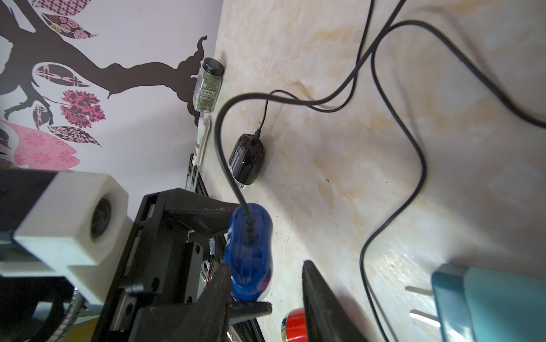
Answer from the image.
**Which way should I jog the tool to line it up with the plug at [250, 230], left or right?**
left

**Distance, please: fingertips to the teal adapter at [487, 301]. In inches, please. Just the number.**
3.8

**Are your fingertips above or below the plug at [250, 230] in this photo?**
below

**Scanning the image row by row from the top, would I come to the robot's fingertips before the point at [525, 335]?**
yes

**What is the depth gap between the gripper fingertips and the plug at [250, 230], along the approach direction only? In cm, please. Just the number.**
2.6

